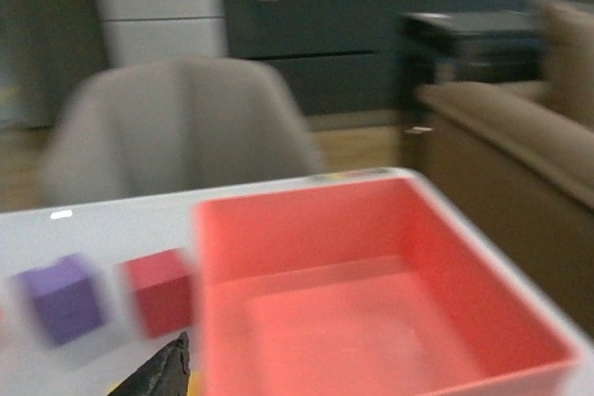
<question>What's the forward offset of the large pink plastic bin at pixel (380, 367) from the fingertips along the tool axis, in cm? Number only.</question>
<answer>28.9</answer>
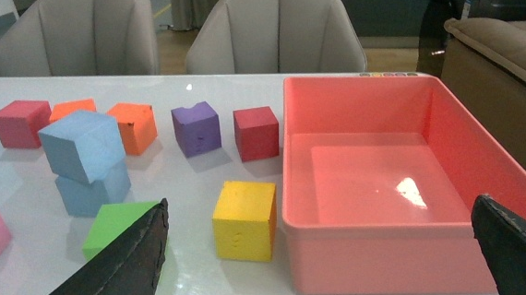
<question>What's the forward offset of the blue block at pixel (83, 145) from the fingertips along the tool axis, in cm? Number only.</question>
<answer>26.9</answer>
